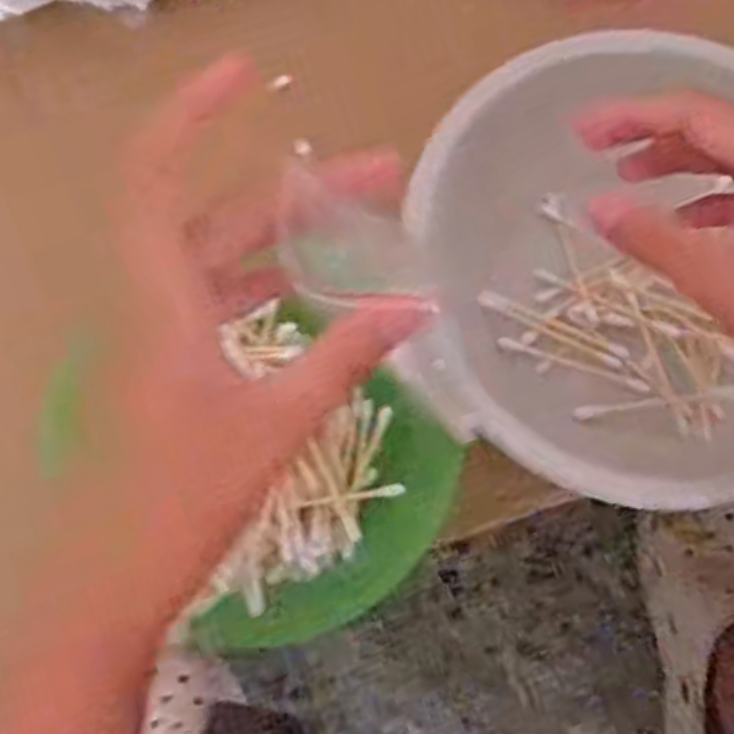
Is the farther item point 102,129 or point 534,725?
point 534,725

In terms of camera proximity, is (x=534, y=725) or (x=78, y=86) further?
(x=534, y=725)

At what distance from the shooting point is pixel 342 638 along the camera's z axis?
33.12 inches

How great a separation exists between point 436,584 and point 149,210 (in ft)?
1.47

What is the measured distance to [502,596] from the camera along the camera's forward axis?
0.85 meters

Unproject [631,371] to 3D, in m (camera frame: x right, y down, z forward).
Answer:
(0.118, 0.002, 0.443)

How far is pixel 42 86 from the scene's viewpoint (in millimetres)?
516

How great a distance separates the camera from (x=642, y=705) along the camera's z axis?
0.80 meters

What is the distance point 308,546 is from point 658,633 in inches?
19.86

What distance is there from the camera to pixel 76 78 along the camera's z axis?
1.692 ft

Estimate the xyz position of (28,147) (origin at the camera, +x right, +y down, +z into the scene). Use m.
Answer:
(-0.175, -0.114, 0.528)

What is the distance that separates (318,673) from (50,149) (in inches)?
19.20

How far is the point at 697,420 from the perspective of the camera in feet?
1.41

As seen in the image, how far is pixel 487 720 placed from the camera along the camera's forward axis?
82.8 centimetres

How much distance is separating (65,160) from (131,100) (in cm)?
4.7

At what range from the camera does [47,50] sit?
51.1 cm

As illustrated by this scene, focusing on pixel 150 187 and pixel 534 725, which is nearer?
pixel 150 187

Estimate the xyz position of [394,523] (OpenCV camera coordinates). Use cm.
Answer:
(2.5, 13.2, 86.2)

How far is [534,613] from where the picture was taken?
840 millimetres

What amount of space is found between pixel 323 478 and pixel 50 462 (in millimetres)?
212

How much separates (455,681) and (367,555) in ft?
0.41
